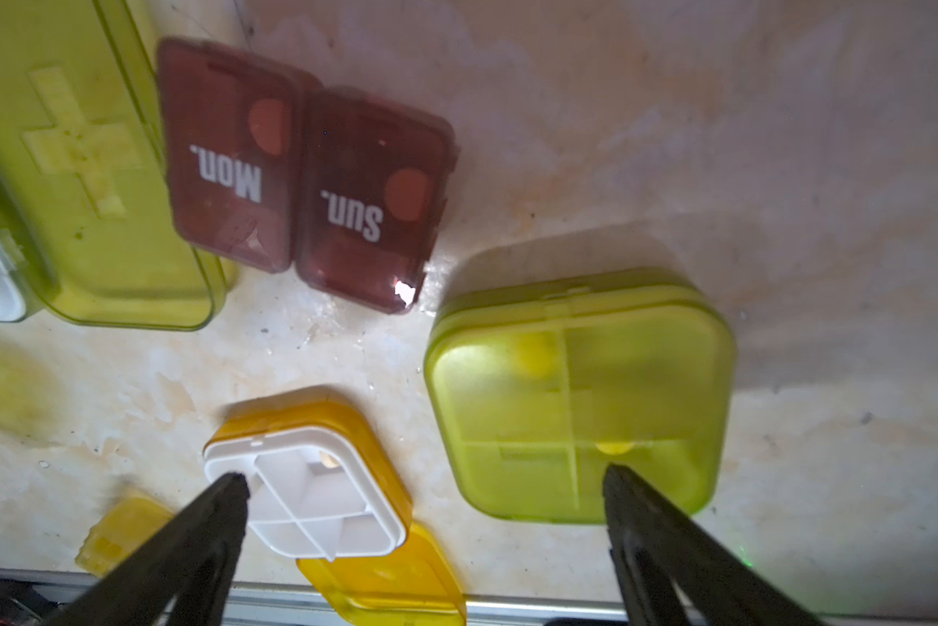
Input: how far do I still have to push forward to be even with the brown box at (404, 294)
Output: 1.1 cm.
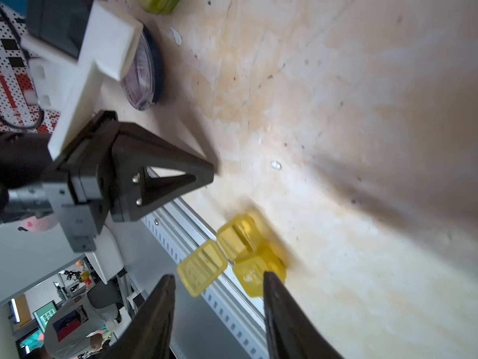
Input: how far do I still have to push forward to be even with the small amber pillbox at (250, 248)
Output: 5.9 cm.
